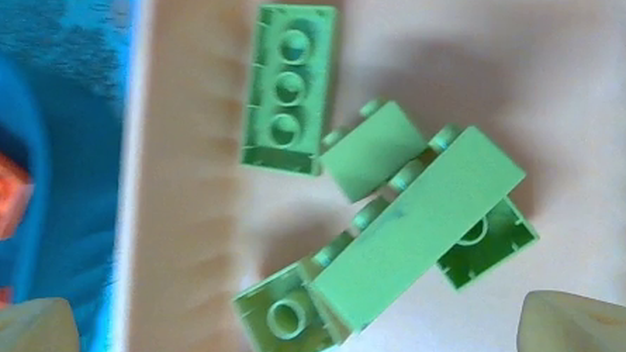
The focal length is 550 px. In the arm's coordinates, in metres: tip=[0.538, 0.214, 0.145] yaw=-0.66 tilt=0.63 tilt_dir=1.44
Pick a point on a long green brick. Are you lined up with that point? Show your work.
Long green brick: pixel (473, 175)
Going straight down, the gripper lands at: (372, 261)
Offset right in the picture ≈ 0.028 m
Offset up in the picture ≈ 0.023 m
Picture right, in the arm's axes = (cos(yaw), sin(yaw)) = (cos(-0.66), sin(-0.66)) = (0.790, -0.613)
Picture up, in the arm's axes = (-sin(yaw), cos(yaw)) = (0.613, 0.790)
Move = offset right × picture right + offset up × picture up = 0.028 × (0.790, -0.613) + 0.023 × (0.613, 0.790) = (0.036, 0.001) m
Target = tip + move = (0.538, 0.214) + (0.036, 0.001) = (0.574, 0.215) m
Distance to move = √(0.036² + 0.001²) = 0.036 m
Lined up (within 0.02 m)? 0.036 ≥ 0.02, so no
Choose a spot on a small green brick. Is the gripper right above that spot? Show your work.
Small green brick: pixel (366, 154)
Going straight down, the gripper lands at: (372, 261)
Offset right in the picture ≈ -0.005 m
Offset up in the picture ≈ 0.030 m
Picture right, in the arm's axes = (cos(yaw), sin(yaw)) = (cos(-0.66), sin(-0.66)) = (0.790, -0.613)
Picture up, in the arm's axes = (-sin(yaw), cos(yaw)) = (0.613, 0.790)
Move = offset right × picture right + offset up × picture up = -0.005 × (0.790, -0.613) + 0.030 × (0.613, 0.790) = (0.014, 0.027) m
Target = tip + move = (0.538, 0.214) + (0.014, 0.027) = (0.552, 0.241) m
Distance to move = √(0.014² + 0.027²) = 0.030 m
Lined up (within 0.02 m)? 0.030 ≥ 0.02, so no
